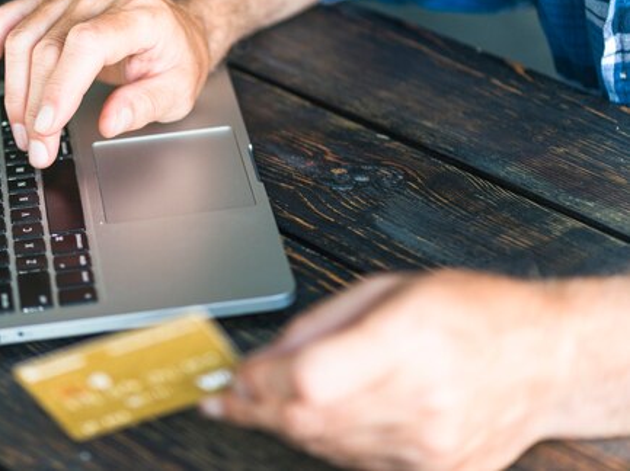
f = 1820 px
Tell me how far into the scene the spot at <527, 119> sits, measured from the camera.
1.054 metres.
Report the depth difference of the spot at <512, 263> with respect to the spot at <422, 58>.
-0.194 metres.
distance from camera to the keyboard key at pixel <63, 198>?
0.976 metres.
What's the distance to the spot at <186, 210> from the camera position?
0.953 metres.
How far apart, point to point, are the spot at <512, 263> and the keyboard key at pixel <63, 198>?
0.240 metres.
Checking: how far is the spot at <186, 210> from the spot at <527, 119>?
0.228 metres.
